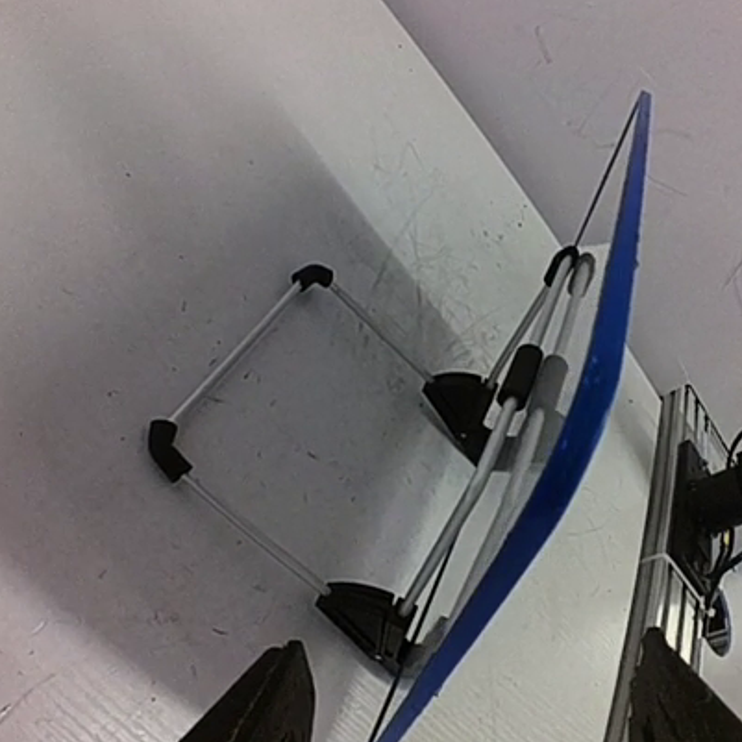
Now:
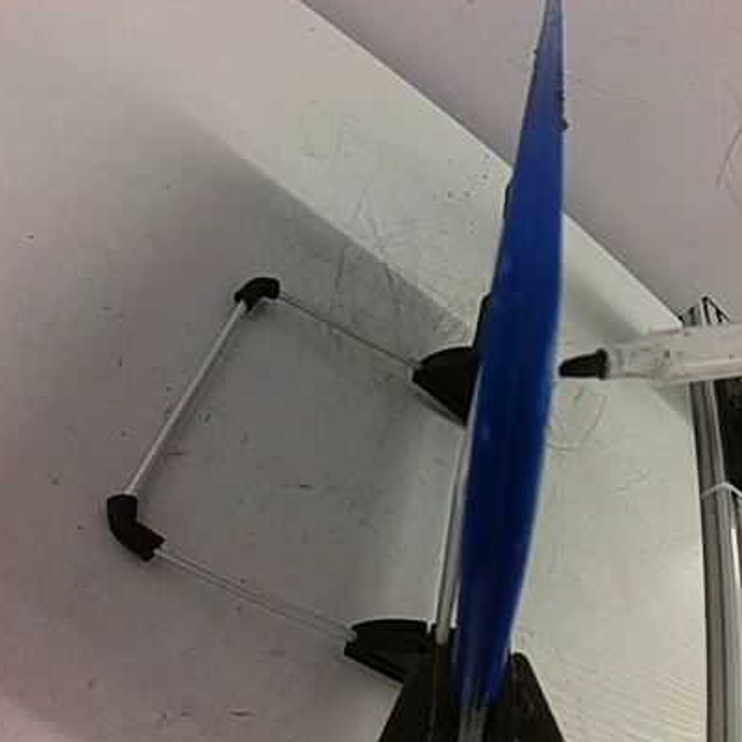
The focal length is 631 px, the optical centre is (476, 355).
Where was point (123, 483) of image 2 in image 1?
[167, 411]
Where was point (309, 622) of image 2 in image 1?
[293, 570]
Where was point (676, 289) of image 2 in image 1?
[663, 370]
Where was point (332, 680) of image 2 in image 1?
[300, 623]
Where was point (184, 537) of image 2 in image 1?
[206, 471]
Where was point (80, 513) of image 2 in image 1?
[125, 426]
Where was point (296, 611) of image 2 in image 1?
[284, 558]
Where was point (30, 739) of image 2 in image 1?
[38, 607]
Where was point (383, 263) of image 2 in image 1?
[417, 282]
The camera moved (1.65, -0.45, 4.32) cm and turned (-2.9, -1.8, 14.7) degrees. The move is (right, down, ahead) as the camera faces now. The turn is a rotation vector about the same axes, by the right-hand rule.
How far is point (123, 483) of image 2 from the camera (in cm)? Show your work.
Same point in image 1: (167, 411)
Lens distortion: too large to triangulate
Depth by eye ~ 20.4 cm
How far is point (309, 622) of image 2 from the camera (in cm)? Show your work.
Same point in image 1: (293, 570)
Lens distortion: too large to triangulate
Depth by eye ~ 22.0 cm
